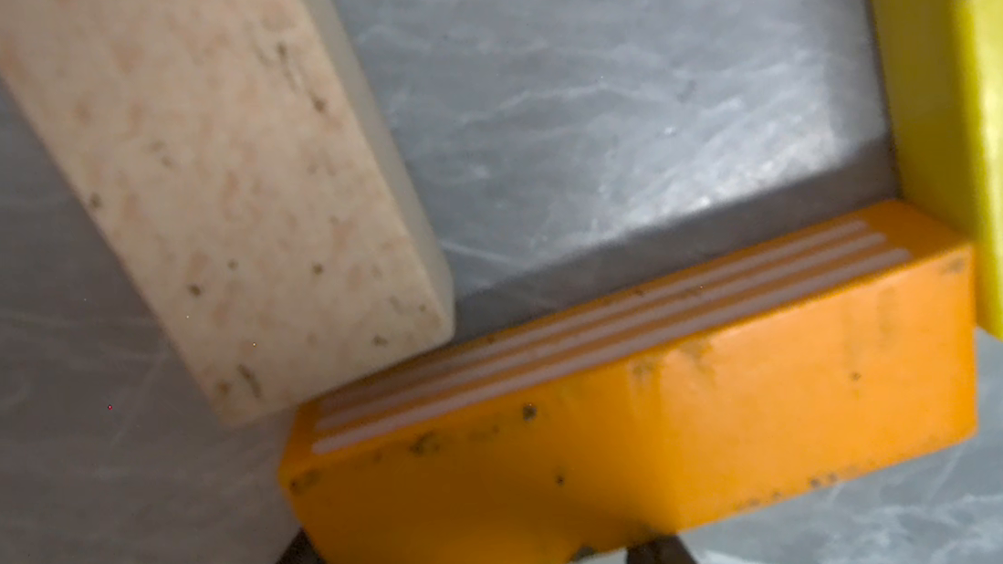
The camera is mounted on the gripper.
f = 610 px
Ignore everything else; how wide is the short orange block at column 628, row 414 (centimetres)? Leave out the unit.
3.0

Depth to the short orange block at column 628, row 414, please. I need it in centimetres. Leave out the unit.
7.5

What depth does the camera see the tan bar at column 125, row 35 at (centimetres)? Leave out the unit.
5.7

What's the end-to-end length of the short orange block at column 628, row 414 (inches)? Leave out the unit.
3.4

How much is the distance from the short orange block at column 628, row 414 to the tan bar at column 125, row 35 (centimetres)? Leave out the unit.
6.6

